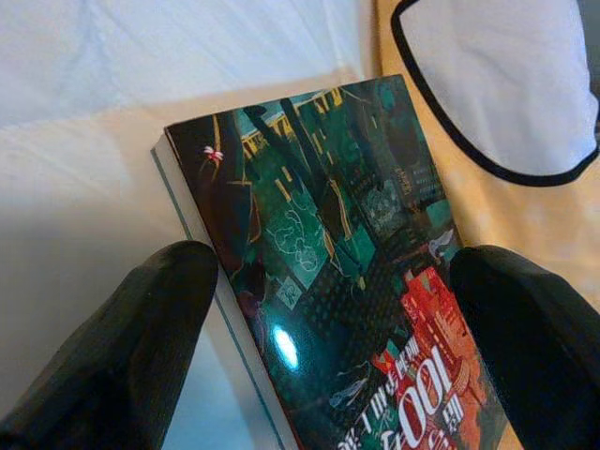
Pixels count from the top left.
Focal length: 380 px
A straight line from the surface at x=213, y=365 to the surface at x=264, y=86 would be 93 mm long.
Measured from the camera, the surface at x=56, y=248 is 83 mm away.
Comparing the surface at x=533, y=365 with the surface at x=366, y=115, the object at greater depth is the surface at x=366, y=115.
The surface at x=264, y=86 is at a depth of 134 mm.
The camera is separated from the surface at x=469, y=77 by 193 mm.
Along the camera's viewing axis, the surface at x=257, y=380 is 105 mm out.
